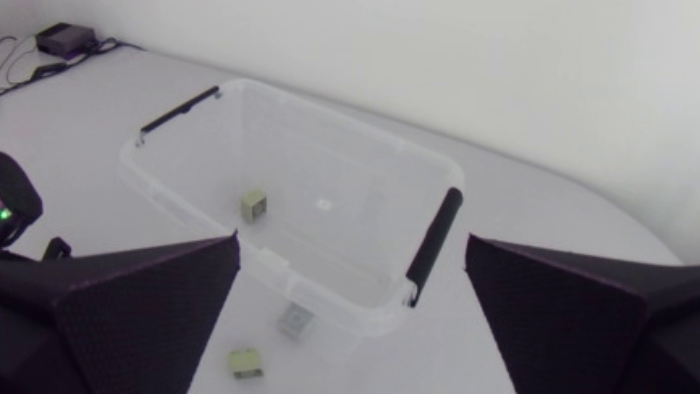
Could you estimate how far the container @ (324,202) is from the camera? About 17.2 inches.
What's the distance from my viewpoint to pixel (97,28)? About 33.0 inches.
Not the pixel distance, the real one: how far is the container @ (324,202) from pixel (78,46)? About 35.9 inches.
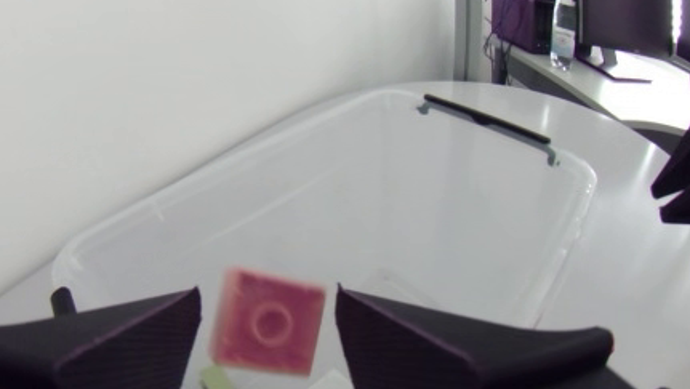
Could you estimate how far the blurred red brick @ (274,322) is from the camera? About 3.6 inches.
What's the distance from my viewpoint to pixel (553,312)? About 12.3 inches.
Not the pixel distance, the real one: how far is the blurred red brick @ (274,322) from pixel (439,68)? About 52.7 inches.
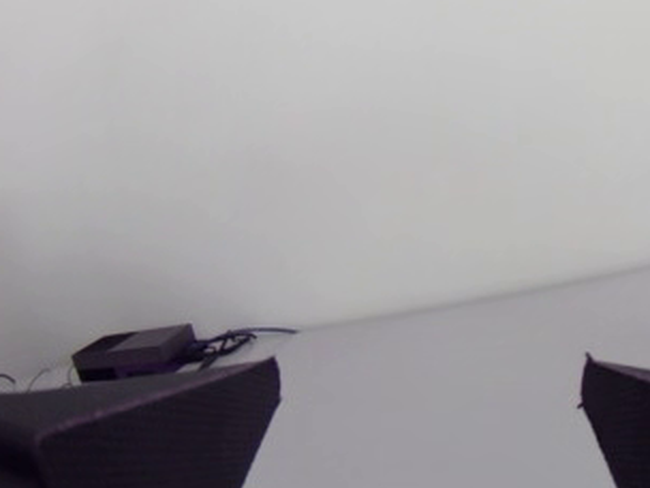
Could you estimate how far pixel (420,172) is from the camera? About 29.6 inches.
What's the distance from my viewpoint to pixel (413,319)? About 30.1 inches.
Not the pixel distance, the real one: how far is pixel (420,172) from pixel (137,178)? About 21.0 inches.
